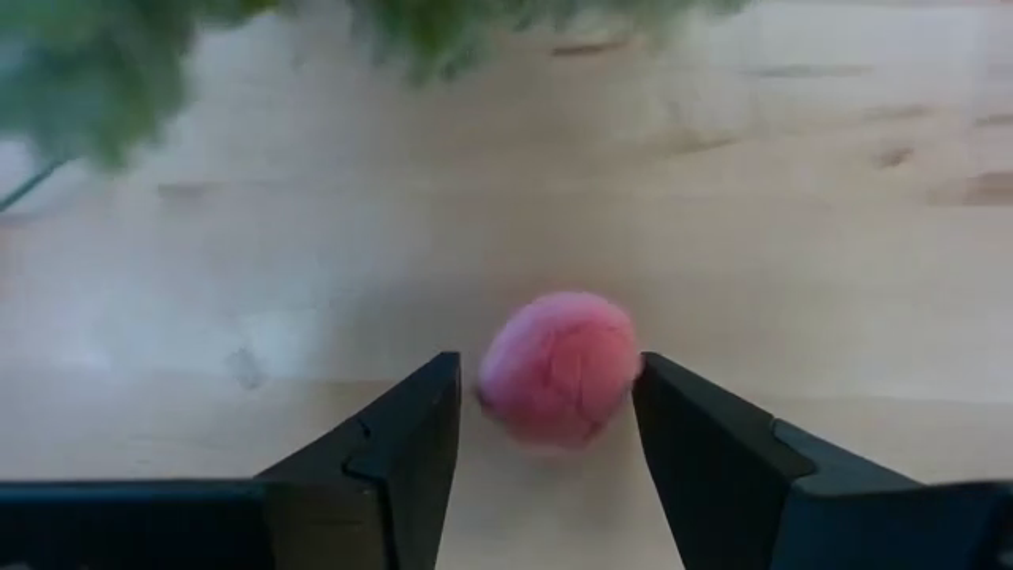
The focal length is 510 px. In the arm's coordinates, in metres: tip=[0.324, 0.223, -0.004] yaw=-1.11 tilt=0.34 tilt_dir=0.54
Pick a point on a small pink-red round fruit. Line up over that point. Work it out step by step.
Small pink-red round fruit: at (559, 368)
Spot straight below the gripper: (557, 379)
Gap right in the picture ≈ 0.000 m
Gap up in the picture ≈ 0.003 m
Picture right, in the arm's axes = (cos(yaw), sin(yaw)) = (cos(-1.11), sin(-1.11)) = (0.445, -0.896)
Picture up, in the arm's axes = (-sin(yaw), cos(yaw)) = (0.896, 0.445)
Move = gap right × picture right + gap up × picture up = 0.000 × (0.445, -0.896) + 0.003 × (0.896, 0.445) = (0.003, 0.001) m
Target = tip + move = (0.324, 0.223) + (0.003, 0.001) = (0.327, 0.224) m
Length of the move = √(0.003² + 0.001²) = 0.003 m
Lined up to begin with (within 0.02 m)? 0.003 < 0.02, so yes
